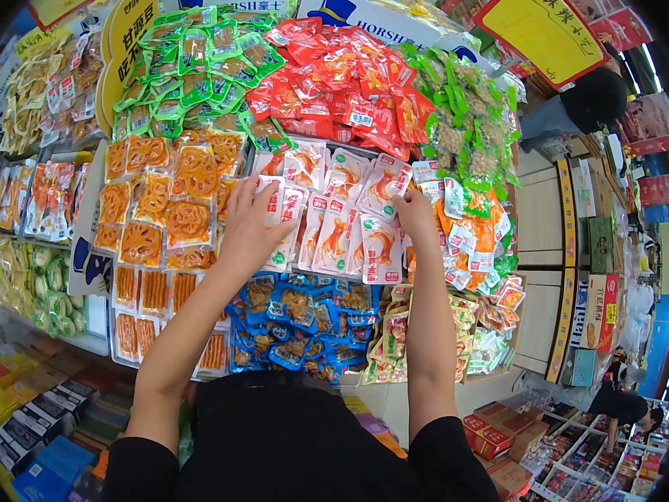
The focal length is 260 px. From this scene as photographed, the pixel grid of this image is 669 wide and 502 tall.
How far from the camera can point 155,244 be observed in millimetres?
351

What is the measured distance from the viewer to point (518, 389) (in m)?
1.927

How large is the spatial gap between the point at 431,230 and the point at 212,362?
508 mm

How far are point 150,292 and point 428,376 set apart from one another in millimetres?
533

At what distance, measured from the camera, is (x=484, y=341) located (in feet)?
2.153

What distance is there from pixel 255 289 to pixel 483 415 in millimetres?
2259

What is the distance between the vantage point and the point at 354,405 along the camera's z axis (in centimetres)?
127.7

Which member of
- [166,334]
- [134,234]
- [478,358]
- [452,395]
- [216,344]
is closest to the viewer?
[166,334]

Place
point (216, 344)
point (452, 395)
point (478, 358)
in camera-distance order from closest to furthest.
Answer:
point (452, 395) < point (216, 344) < point (478, 358)

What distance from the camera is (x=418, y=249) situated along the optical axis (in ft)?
1.240

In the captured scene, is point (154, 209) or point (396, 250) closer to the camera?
point (154, 209)

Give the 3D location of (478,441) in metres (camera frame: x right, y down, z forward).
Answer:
(1.123, 1.446, 1.343)

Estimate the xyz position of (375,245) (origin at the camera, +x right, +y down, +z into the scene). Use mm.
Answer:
(72, -9, 454)

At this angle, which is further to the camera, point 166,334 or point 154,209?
point 154,209

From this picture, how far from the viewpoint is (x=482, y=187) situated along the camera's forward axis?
0.470 meters

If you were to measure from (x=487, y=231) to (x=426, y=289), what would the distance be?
0.263 metres

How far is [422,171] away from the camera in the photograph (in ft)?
1.576

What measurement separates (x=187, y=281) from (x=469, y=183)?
60.6 cm

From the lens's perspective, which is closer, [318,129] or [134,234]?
[134,234]

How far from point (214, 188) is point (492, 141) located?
55.2 centimetres

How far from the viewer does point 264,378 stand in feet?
1.369

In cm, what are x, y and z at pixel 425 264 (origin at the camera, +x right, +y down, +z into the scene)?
(13.4, 1.9, 36.7)

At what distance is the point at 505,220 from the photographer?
0.516 metres
